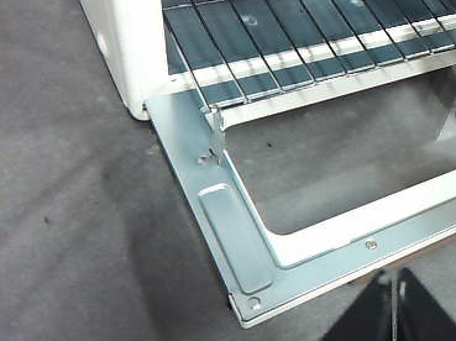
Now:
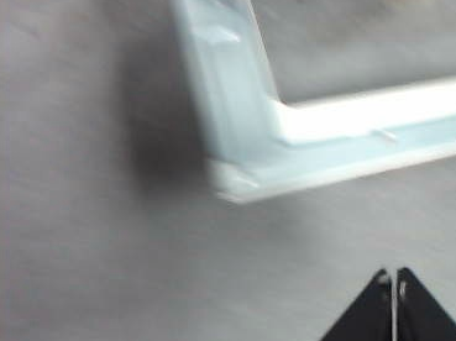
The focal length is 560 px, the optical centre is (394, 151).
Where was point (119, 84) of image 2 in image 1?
[127, 250]
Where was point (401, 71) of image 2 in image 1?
[371, 185]
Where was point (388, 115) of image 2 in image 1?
[366, 223]
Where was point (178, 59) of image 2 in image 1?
[176, 218]
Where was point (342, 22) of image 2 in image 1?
[312, 156]
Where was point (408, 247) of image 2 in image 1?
hidden
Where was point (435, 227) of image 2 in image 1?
hidden
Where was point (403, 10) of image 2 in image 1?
[362, 135]
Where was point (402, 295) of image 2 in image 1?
on the gripper
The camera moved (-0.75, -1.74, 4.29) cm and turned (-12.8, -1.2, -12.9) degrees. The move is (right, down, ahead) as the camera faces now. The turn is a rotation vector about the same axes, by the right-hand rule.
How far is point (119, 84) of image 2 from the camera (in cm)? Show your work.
Same point in image 1: (127, 250)
Lens distortion: small
Corrected for the turn = (127, 250) rotated by (12.8, 1.2, 12.9) degrees = (141, 65)
Disparity in x = 141 - 119 = 22 px
Pixels from centre = 141 - 394 = -253 px
Depth = (focal length * move right - pixels from centre * move ahead) / disparity = (560 * (-0.75) - (-253) * 4.29) / 22 = (-420 - (-1085.37)) / 22 = 665.37 / 22 = 30.2 cm
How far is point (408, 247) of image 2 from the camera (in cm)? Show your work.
Same point in image 1: hidden, so can't triangulate
Depth by eye ~ 32.3 cm
